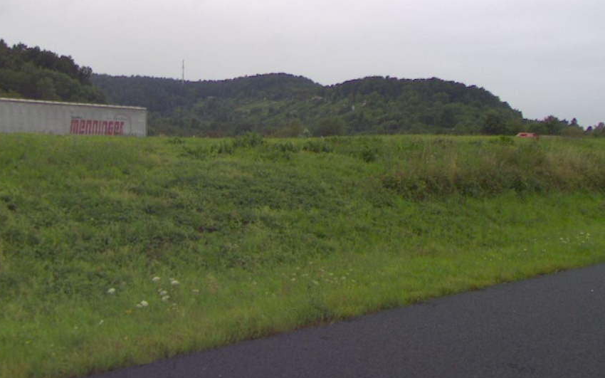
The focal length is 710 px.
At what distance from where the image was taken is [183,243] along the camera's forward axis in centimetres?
1112

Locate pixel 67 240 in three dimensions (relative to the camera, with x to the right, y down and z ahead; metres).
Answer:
(-3.29, 0.72, 9.60)

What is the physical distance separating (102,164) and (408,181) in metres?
7.87

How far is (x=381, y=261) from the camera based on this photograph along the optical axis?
11.3 metres

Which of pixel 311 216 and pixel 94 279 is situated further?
pixel 311 216

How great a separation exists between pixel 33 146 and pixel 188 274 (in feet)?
26.8

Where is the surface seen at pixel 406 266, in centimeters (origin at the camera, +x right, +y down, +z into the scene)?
(144, 108, 1088)

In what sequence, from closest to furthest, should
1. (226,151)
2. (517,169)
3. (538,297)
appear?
1. (538,297)
2. (226,151)
3. (517,169)

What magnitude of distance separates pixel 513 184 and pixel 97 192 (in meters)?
14.5

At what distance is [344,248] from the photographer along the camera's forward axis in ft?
43.4

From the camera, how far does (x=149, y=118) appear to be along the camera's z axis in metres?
48.6

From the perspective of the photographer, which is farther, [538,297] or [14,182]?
[14,182]

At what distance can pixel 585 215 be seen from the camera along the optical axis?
75.6 feet

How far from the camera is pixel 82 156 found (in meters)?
16.1

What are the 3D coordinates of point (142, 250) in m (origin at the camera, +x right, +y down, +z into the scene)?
(-2.39, 0.89, 10.42)

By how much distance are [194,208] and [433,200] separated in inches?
301

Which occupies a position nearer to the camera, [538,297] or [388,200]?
[538,297]

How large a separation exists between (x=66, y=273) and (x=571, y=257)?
8657mm

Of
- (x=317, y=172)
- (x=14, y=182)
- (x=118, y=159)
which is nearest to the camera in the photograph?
(x=14, y=182)

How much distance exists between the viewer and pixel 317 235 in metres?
13.2

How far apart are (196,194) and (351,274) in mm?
4074

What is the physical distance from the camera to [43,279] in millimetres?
8338

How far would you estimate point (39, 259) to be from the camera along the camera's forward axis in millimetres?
8865
